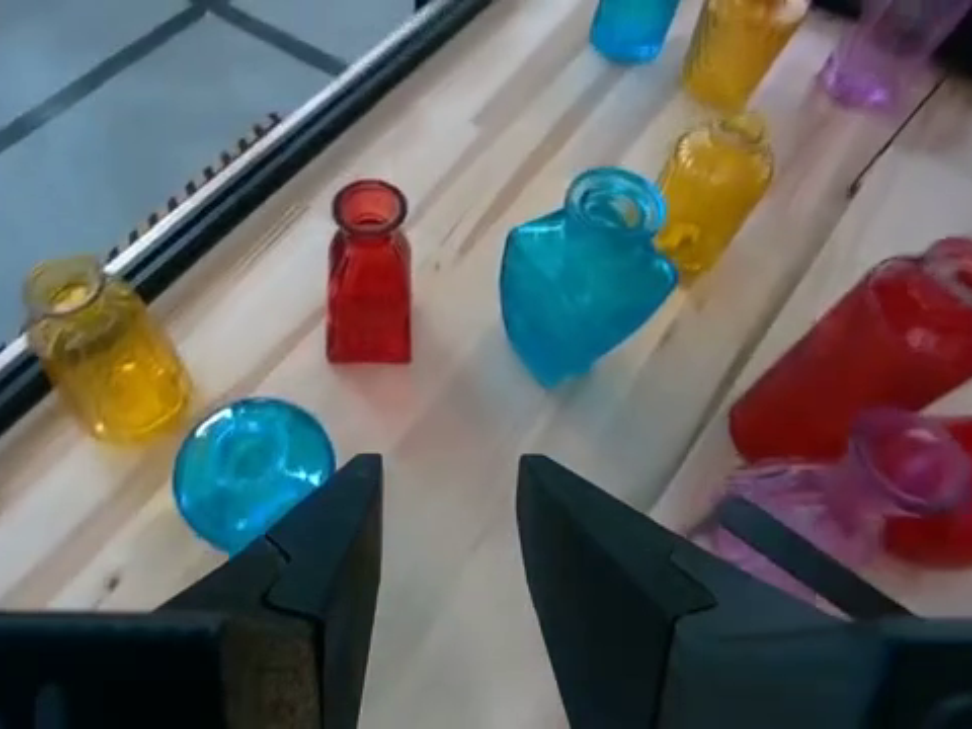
Does the gripper lie to the right of the slim red vase near (369,262) in the frame? Reply YES or NO.
YES.
Horizontally in the photo, is the path from the slim red vase near (369,262) to the yellow vase near (100,343) to the right or to the left?
Left.
Does a forward translation of 0.1 metres carry the gripper's fingertips past the point level with the yellow vase near (100,343)? Reply YES or NO.
NO.
